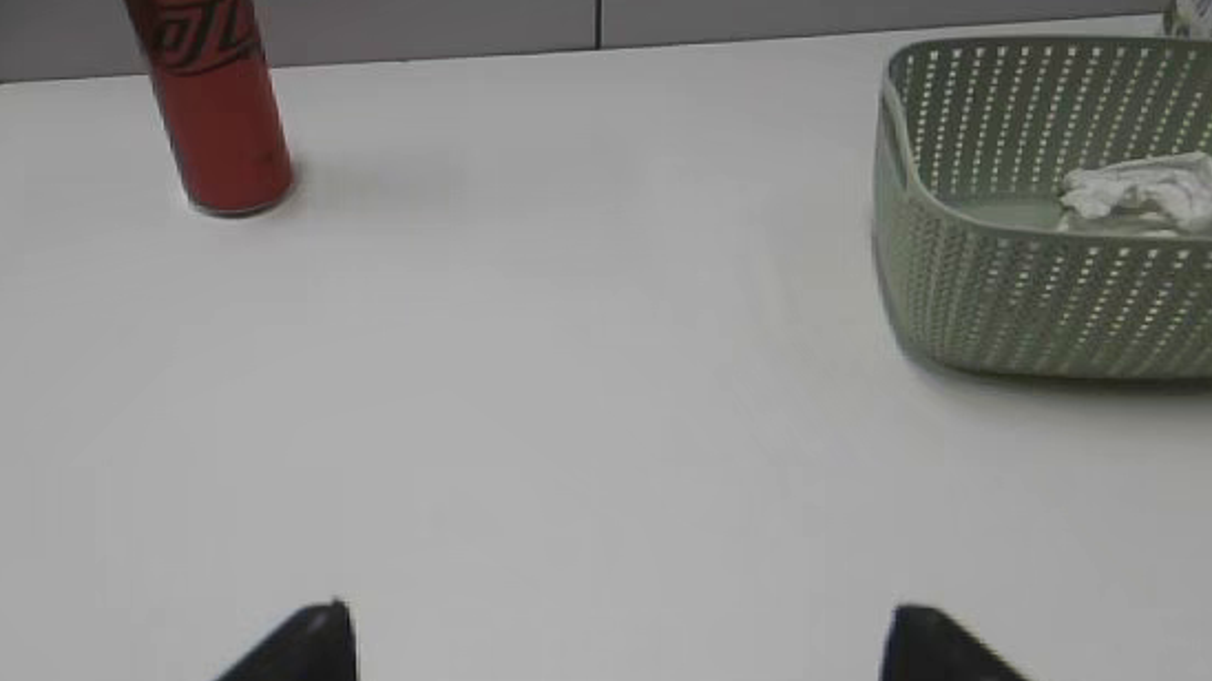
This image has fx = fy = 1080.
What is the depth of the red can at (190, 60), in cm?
48.4
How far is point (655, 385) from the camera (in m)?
0.468
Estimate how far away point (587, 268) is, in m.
0.524
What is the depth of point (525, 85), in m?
0.640
